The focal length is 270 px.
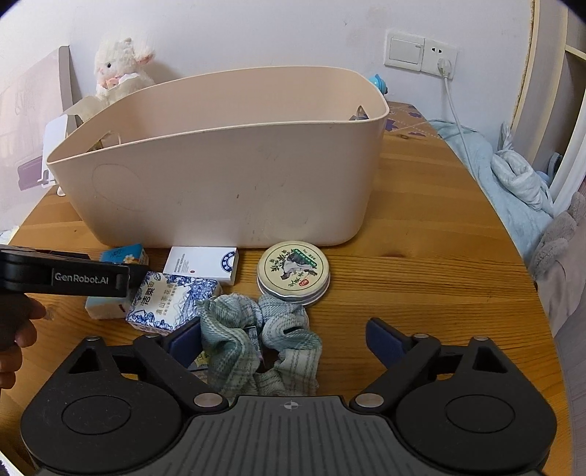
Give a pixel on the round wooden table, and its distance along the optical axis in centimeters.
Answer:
(421, 264), 22.2 centimeters

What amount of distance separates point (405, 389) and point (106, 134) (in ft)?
1.200

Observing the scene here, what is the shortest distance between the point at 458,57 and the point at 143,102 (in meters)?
0.649

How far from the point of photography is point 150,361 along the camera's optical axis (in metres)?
0.071

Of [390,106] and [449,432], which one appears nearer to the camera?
[449,432]

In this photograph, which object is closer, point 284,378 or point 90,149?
point 284,378

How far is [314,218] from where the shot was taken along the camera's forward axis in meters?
0.196

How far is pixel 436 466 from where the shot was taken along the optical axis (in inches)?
1.37

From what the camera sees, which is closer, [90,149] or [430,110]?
[90,149]

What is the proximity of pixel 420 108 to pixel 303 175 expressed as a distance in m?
0.566

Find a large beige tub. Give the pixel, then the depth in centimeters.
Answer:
(227, 183), 16.9 centimeters

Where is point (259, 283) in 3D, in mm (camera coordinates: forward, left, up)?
(199, 22, -18)

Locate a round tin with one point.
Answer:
(293, 273)

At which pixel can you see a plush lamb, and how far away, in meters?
(121, 66), 0.381 meters

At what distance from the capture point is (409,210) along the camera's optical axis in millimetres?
268

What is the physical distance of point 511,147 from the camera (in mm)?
492

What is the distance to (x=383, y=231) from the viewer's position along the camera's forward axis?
248 millimetres

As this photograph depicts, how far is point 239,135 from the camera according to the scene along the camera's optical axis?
5.50 inches

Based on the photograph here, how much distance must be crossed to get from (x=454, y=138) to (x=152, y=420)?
2.303 feet

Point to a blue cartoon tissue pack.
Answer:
(125, 256)

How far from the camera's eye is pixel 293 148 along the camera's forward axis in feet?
0.487

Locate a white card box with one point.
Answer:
(201, 266)

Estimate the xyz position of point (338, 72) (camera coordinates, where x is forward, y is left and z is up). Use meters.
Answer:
(0.258, -0.057, 0.215)
